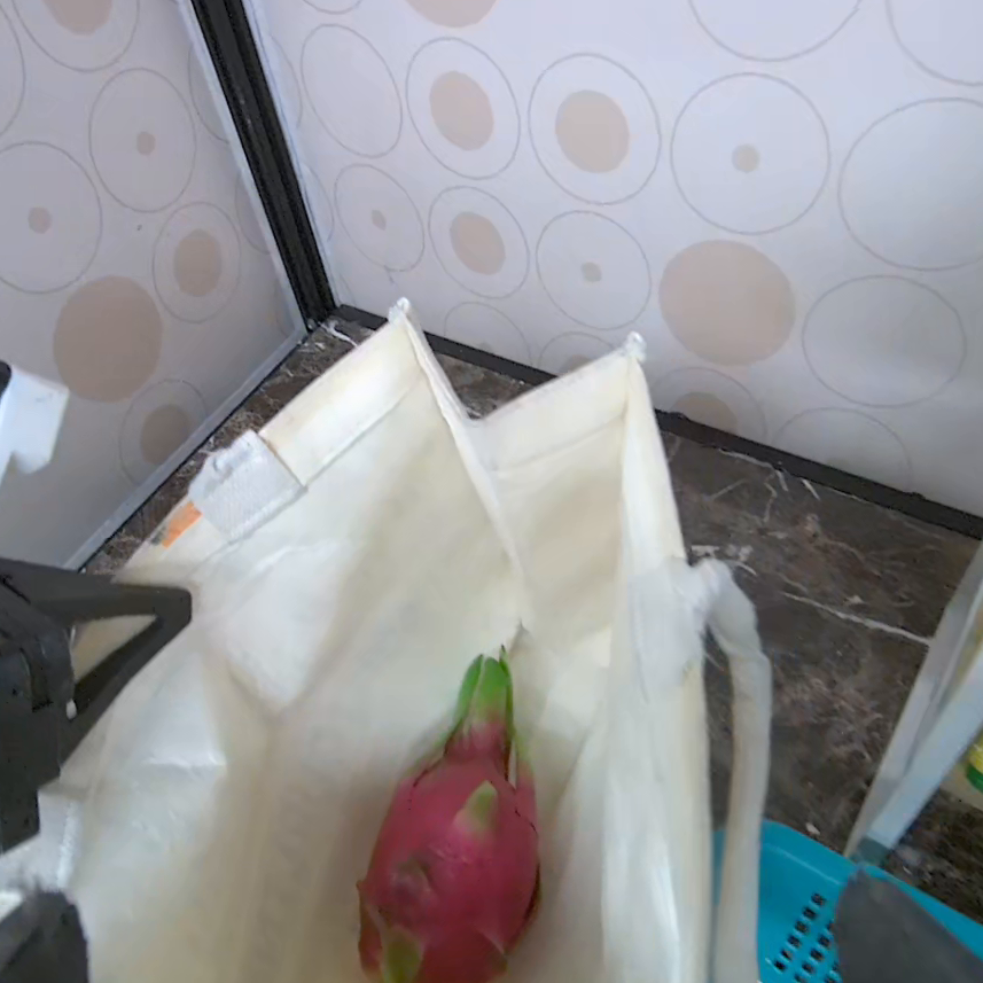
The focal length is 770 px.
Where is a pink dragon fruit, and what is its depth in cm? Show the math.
Pixel: (451, 886)
Edge pixels: (392, 802), (537, 860)
Apparent size = sqrt((537 - 392)^2 + (860 - 802)^2) = 156 px
True size ≈ 7.7 cm
Distance = focal length * true size / apparent size = 770 * 7.7 / 156 = 38.0 cm
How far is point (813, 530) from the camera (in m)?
0.57
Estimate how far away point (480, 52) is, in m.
0.56
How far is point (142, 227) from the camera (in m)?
0.67
